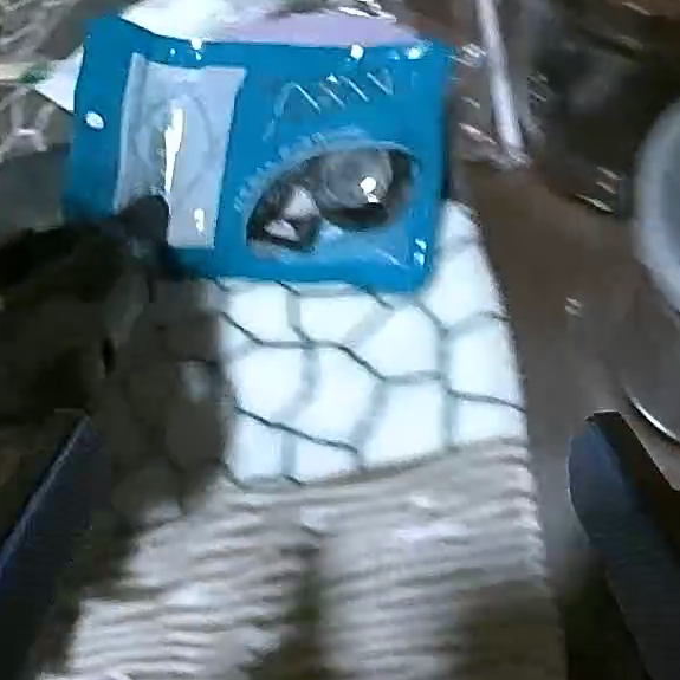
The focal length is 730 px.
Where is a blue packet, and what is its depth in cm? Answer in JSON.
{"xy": [289, 161], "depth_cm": 26.6}
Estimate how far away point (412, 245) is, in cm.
25.7
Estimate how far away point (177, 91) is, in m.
0.279
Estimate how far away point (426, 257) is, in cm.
25.7
